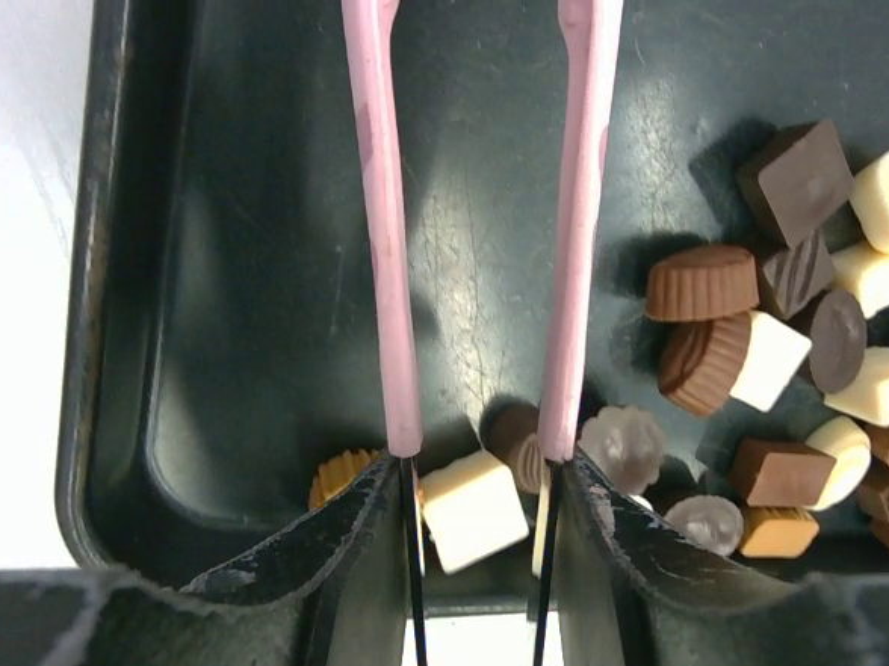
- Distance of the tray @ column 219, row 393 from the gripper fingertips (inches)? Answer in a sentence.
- Distance from the claw tips to the tray is estimated at 3 inches.
